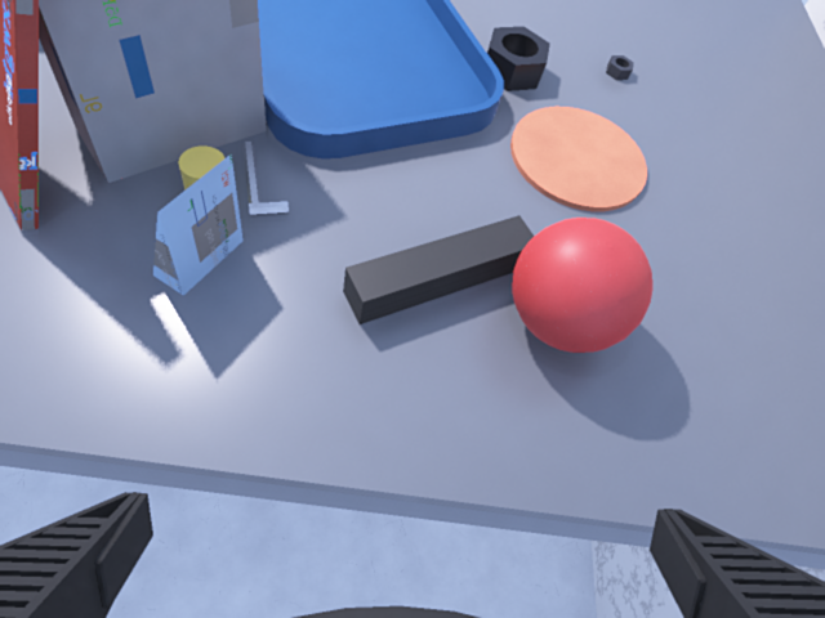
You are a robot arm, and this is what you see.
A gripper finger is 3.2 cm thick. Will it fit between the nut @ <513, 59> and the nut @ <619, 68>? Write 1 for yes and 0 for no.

1

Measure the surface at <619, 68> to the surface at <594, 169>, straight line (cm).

10.2 cm

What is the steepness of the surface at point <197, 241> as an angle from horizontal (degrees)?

90°

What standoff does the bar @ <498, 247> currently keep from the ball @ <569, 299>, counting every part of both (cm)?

0.4 cm

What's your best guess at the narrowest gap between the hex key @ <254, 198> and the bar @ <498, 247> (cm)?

5.4 cm

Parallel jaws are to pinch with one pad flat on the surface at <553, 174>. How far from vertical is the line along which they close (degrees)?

0°

